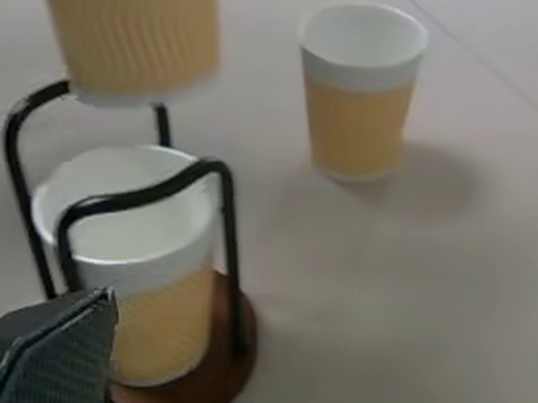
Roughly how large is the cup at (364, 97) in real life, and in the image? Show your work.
True span ~ 9.9 cm
Endpoints: (364, 5), (364, 181)
Span in the image = 181 - 5 = 176 px
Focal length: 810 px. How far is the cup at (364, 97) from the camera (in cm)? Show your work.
Depth = focal length * true span / span in the image = 810 * 9.9 / 176 = 45.6 cm
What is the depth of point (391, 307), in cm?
40.2
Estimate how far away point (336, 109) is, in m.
0.434
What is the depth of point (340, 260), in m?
0.424
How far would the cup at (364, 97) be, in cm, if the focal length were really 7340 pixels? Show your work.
Depth = focal length * true span / span in the image = 7340 * 9.9 / 176 = 412.9 cm
